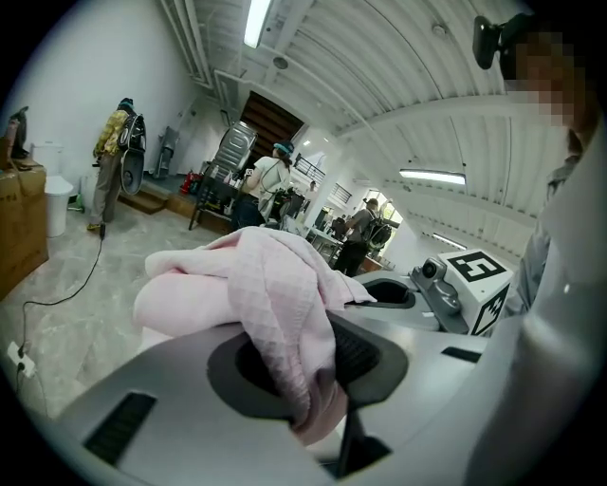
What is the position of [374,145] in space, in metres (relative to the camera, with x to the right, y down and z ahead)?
(1.423, -1.973, 2.426)

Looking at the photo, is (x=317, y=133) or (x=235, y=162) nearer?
(x=235, y=162)

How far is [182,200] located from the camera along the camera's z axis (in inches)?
79.92

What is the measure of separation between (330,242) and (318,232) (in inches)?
17.11

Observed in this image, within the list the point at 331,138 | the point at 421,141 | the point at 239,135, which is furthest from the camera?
the point at 331,138

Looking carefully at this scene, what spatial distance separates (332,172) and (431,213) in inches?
129.64

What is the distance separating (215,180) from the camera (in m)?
1.769

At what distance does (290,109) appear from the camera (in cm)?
214.6

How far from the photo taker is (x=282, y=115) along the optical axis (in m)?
2.505

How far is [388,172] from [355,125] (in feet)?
5.182

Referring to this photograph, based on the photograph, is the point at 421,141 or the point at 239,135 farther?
the point at 239,135

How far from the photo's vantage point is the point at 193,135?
9.572 ft

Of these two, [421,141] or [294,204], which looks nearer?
[421,141]

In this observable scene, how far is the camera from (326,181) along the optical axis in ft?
9.587

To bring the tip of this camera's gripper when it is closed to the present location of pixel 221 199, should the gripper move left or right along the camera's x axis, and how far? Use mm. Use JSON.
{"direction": "left", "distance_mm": 1522}

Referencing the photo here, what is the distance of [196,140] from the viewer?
3.160 m

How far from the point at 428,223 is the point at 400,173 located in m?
2.903

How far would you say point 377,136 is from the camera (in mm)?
1880

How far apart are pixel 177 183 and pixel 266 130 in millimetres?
2485

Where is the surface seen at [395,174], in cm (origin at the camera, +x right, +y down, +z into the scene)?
(219.5, -165.1, 293.9)

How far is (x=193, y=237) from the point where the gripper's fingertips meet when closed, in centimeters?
228.3

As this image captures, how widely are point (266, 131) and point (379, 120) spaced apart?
8.559 feet

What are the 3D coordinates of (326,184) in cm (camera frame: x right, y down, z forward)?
(48.1, -123.9, 293.0)

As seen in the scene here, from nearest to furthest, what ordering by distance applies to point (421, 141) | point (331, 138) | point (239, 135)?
point (421, 141) < point (239, 135) < point (331, 138)

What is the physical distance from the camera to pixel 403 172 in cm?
215.8

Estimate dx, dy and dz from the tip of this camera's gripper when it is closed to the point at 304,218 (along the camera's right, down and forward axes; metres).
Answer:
(0.004, -0.560, 2.945)
